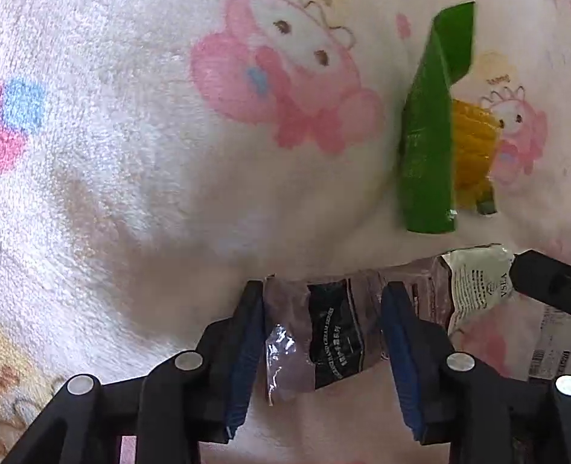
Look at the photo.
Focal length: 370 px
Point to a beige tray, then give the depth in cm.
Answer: No beige tray visible
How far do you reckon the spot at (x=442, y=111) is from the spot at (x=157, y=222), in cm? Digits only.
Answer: 11.9
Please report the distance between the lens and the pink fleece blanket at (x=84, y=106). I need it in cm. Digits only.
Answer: 9.7
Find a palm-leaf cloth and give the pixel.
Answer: Not found
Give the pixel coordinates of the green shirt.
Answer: Not in frame
